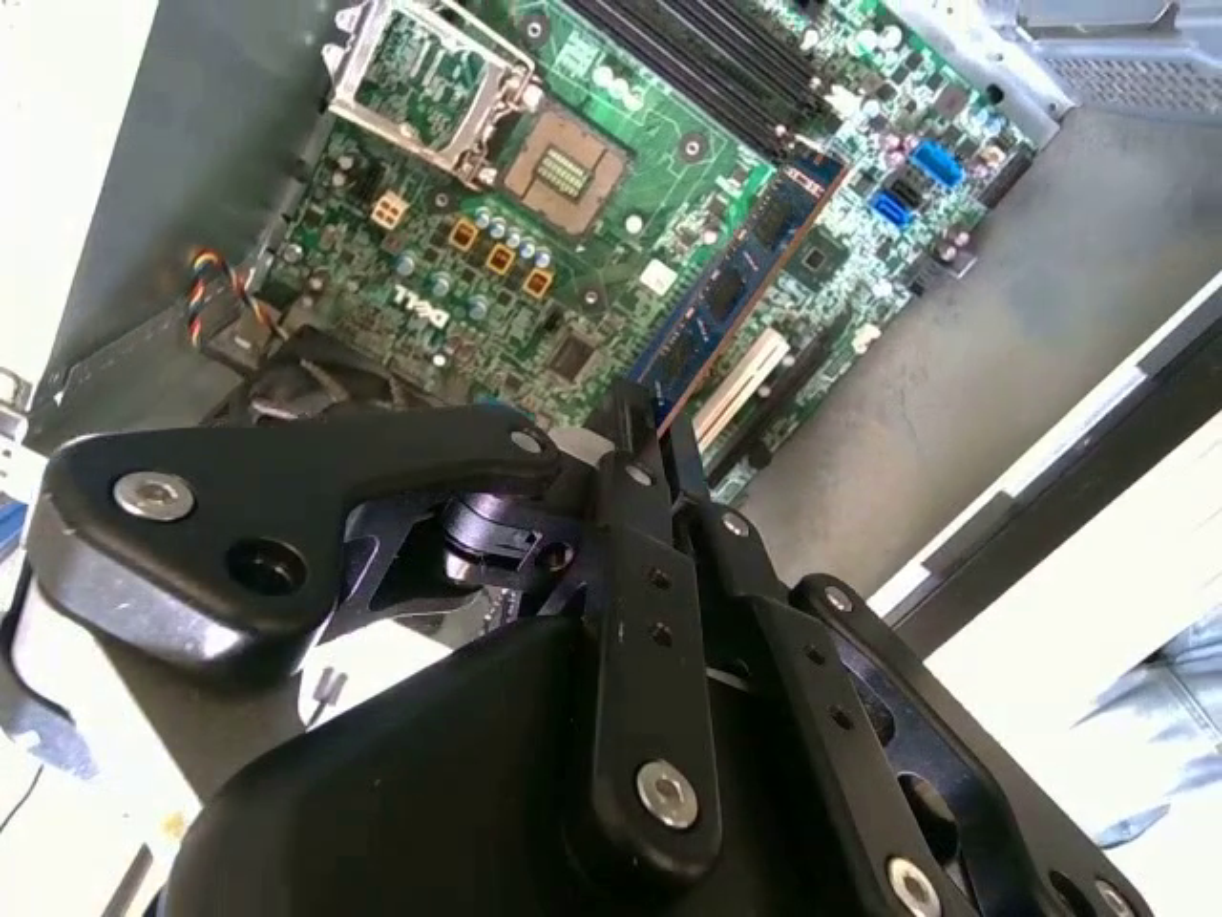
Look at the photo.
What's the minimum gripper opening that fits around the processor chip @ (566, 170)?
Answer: Around 0.040 metres
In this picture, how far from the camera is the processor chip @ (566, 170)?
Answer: Around 0.311 metres
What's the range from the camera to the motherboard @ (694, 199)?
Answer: Around 0.317 metres
